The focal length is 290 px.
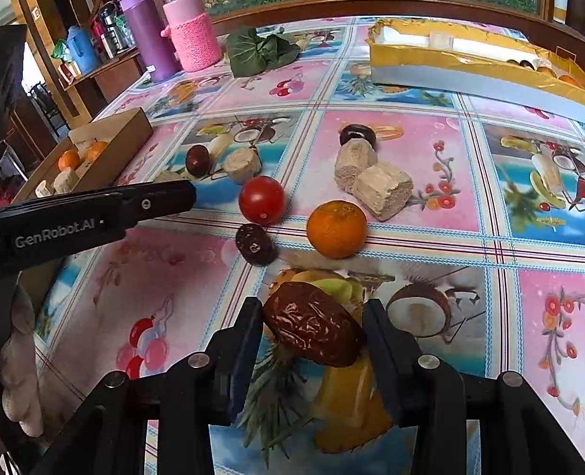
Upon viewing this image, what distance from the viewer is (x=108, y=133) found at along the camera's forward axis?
0.33 metres

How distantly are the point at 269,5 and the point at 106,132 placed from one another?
3.678 feet

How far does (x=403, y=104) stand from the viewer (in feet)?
0.79

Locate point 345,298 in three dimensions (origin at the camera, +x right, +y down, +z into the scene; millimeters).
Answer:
(27, 31, 146)

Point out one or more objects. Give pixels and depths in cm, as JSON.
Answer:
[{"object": "wrinkled date", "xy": [311, 331], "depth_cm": 10.8}]

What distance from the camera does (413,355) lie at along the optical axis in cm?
7.6

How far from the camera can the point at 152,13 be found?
0.37 m

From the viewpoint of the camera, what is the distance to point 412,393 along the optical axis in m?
0.07

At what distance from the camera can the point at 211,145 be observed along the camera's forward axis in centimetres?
26.2

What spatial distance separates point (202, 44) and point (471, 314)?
0.53 metres

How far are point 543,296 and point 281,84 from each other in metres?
0.33

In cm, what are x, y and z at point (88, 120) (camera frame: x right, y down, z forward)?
(-158.5, -87.1, 169.6)

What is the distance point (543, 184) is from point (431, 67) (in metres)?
0.16

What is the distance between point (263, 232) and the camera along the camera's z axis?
0.539 ft

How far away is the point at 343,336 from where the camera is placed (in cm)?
10.6

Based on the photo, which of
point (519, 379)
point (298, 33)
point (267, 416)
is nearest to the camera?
point (519, 379)

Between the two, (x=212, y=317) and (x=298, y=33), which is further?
(x=298, y=33)

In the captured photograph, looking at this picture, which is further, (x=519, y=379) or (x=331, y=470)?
(x=331, y=470)
